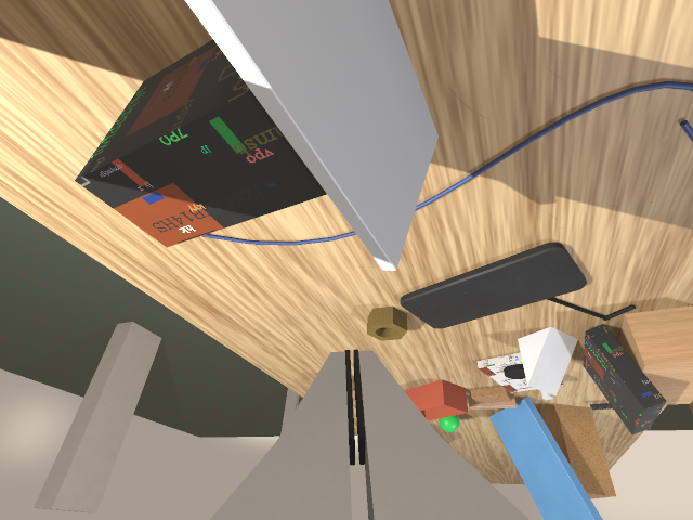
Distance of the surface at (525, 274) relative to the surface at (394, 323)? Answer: 13 cm
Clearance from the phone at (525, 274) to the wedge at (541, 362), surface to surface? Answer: 7 cm
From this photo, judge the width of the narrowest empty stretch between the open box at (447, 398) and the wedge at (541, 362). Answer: 16 cm
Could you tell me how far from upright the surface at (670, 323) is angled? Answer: 0°
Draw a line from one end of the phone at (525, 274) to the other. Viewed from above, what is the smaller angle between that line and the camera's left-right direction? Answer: 42°
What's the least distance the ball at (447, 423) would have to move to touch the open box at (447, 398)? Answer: 6 cm
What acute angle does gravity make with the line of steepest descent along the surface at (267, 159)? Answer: 90°
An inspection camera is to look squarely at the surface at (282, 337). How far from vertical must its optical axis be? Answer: 0°
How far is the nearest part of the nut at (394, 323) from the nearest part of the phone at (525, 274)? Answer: 1 cm
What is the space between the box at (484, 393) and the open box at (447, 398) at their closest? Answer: 1 cm
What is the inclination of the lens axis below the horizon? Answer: 36°
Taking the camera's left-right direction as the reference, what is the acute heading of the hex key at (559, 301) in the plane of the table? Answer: 25°
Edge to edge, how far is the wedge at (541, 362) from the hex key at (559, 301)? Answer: 4 cm
